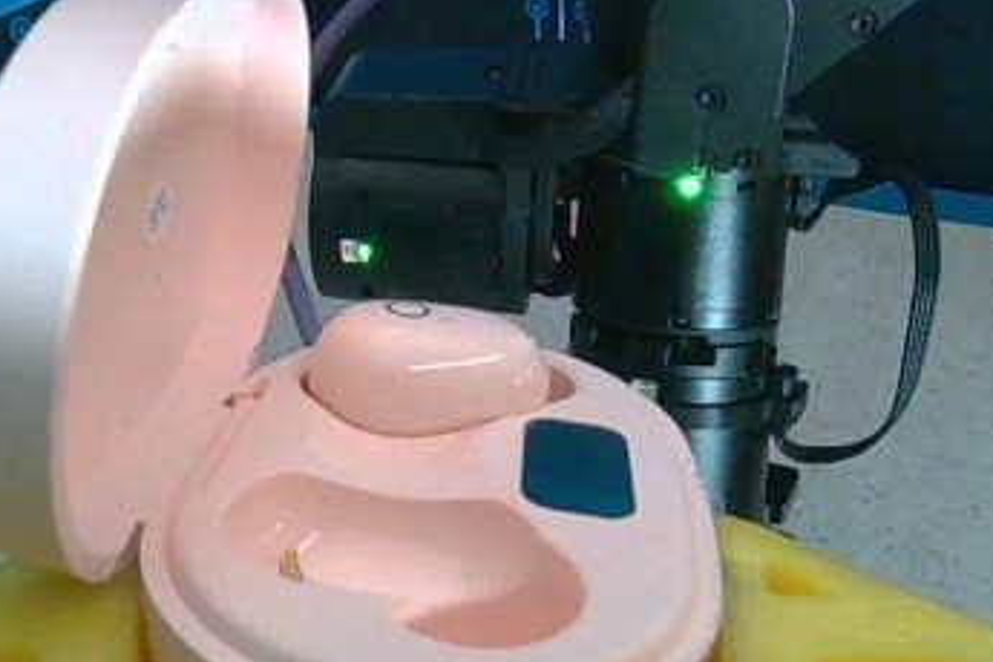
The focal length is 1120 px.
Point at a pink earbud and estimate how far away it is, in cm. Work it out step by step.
Location: (398, 366)
Opposite edges: (309, 369), (548, 369)
Apparent size = 548 - 309 = 239 px
Actual size: about 1.9 cm
Depth = focal length * actual size / apparent size = 1120 * 1.9 / 239 = 8.9 cm
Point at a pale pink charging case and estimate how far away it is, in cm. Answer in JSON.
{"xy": [430, 577], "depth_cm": 7.6}
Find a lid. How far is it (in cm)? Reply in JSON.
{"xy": [105, 352], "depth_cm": 7.6}
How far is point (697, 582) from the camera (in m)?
0.07
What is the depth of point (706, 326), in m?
0.28
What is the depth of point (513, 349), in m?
0.09
